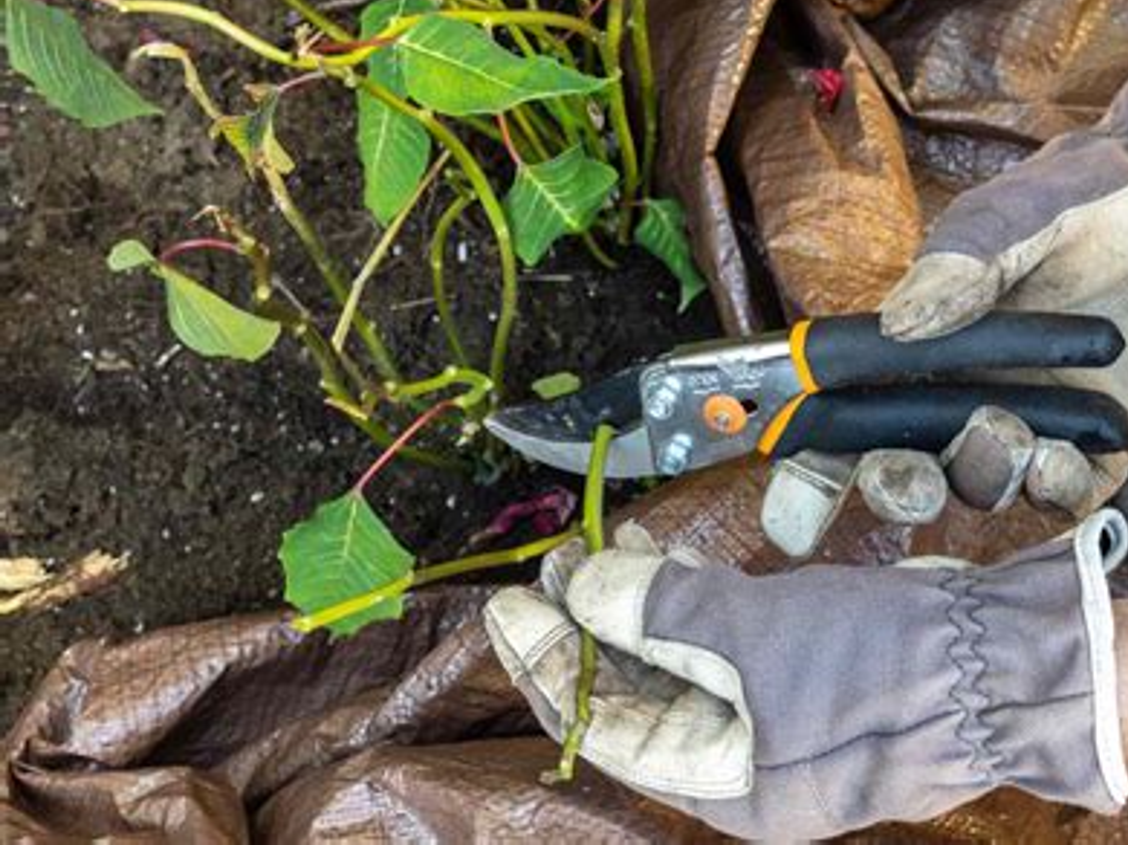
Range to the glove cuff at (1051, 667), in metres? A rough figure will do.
It's about 0.66 metres away.

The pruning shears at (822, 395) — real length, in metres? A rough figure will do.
around 0.21 metres

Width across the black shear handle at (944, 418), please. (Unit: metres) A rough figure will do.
My estimate is 0.02 metres.

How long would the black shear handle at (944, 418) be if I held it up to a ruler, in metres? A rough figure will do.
Roughly 0.12 metres at its longest.

